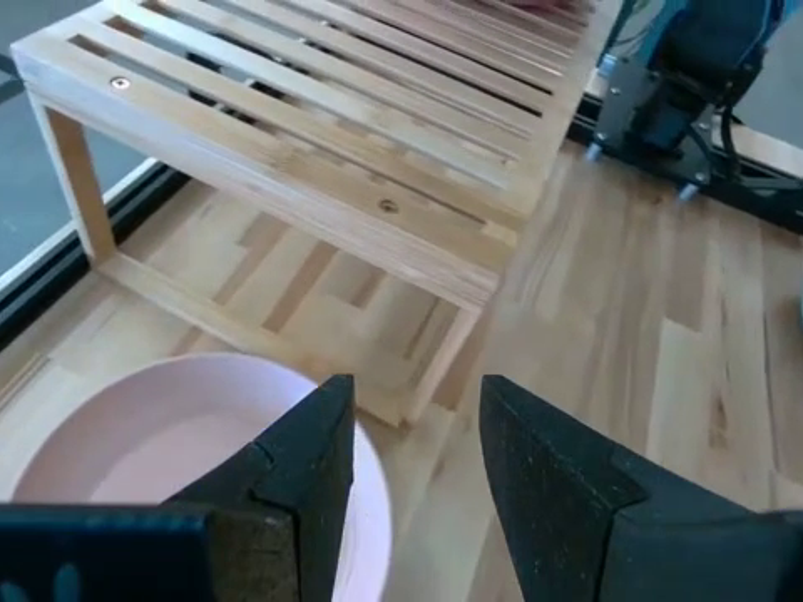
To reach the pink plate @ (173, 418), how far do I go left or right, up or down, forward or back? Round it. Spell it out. Five inches left, five inches down, eight inches forward.
